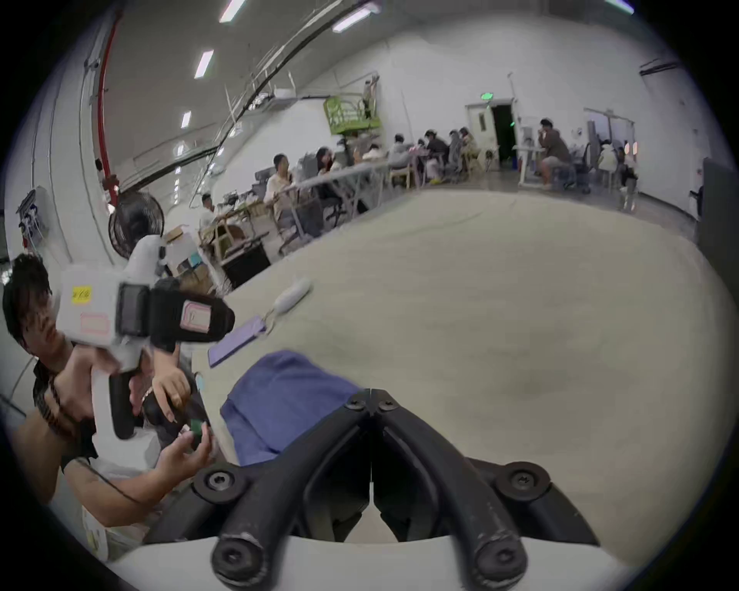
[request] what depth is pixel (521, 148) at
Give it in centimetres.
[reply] 262.8
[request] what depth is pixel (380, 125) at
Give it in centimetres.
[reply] 613.7
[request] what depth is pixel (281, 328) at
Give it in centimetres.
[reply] 45.2
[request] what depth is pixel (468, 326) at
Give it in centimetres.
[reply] 33.0
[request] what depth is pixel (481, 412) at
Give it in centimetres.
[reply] 21.5
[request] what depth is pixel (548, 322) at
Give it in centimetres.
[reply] 28.0
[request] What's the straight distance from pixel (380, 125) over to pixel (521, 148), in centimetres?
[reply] 536.1
